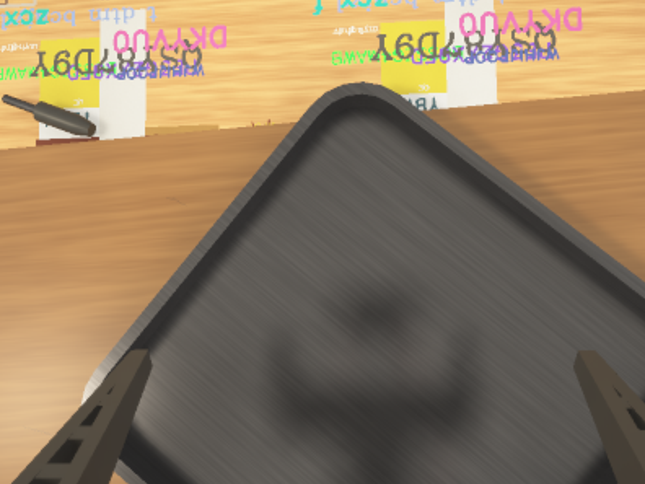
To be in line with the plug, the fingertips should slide 5.2 inches to the left.
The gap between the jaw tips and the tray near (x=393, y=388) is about 4.0 inches.
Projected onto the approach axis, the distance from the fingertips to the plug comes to 5.3 inches.
